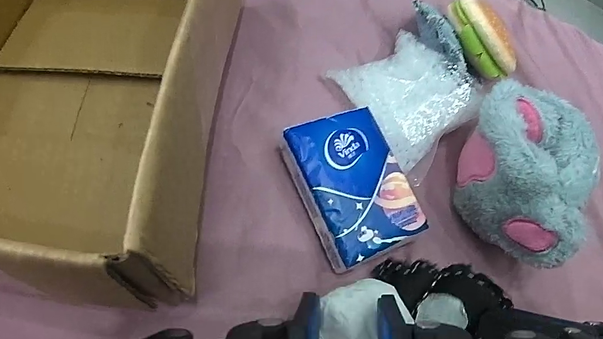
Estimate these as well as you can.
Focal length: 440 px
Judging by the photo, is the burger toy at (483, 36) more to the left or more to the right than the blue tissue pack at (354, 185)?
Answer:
Right.
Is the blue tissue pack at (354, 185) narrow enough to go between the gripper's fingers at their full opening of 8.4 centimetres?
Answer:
Yes.
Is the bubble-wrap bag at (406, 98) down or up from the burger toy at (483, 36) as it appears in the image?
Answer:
Down.
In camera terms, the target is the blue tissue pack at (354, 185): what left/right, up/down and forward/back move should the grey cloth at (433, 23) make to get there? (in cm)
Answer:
5 centimetres to the left / 10 centimetres down / 4 centimetres back.
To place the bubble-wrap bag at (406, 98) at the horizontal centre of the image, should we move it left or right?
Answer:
Left.
